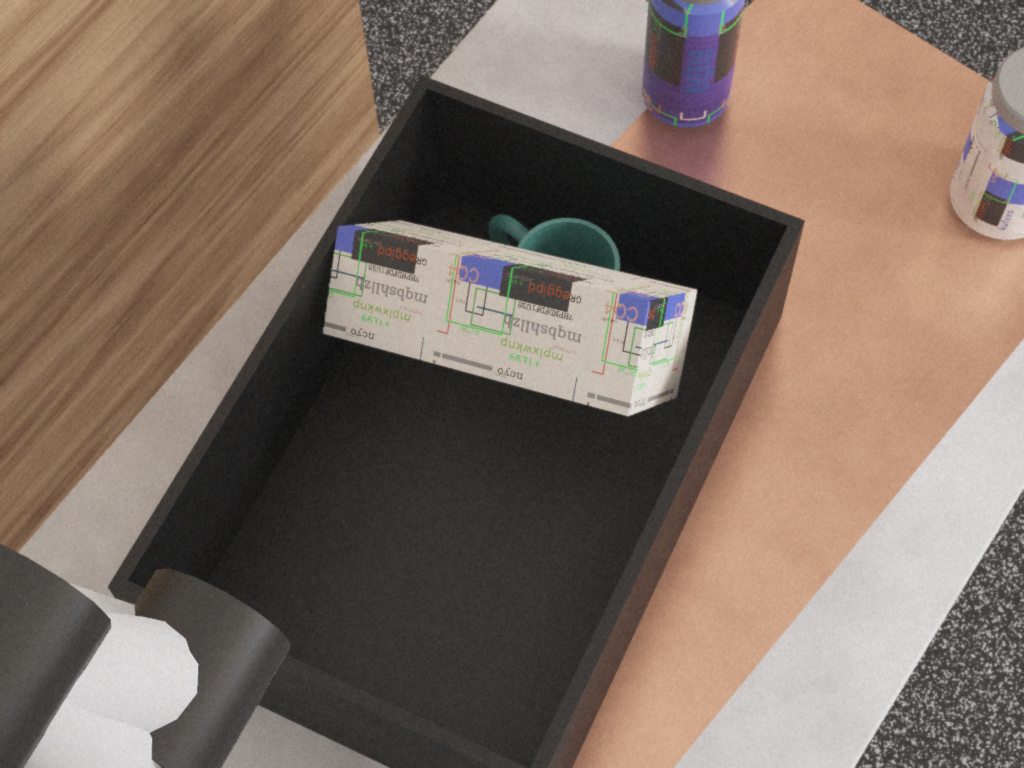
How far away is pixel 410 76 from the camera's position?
2181mm

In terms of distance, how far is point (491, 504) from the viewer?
1081 millimetres

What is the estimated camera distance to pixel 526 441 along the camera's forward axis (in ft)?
3.610

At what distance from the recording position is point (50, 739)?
624mm

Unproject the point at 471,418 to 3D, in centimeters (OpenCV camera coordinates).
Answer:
(-2.6, 2.2, 110.9)

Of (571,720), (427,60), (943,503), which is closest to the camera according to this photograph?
(571,720)

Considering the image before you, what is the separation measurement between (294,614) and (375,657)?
58 millimetres

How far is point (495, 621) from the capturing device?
1046 mm

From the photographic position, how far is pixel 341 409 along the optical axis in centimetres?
111.4

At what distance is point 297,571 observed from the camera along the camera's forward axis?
106.4 centimetres

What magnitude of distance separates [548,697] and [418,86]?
0.389m

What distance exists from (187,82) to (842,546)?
65.0cm

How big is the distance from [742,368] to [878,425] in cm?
12.8

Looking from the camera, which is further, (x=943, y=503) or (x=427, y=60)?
(x=427, y=60)

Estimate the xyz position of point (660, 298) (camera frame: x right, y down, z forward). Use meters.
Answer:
(0.083, -0.048, 0.961)

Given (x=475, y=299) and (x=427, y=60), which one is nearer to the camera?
(x=475, y=299)

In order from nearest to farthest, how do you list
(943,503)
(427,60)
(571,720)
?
(571,720) < (943,503) < (427,60)

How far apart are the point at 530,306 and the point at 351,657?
0.798 feet

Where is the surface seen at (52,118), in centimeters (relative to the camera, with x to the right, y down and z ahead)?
(-33.2, -19.2, 123.7)

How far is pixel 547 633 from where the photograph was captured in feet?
3.419

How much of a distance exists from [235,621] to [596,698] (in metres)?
0.335

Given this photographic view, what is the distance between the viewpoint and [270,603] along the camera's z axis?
1.055 m
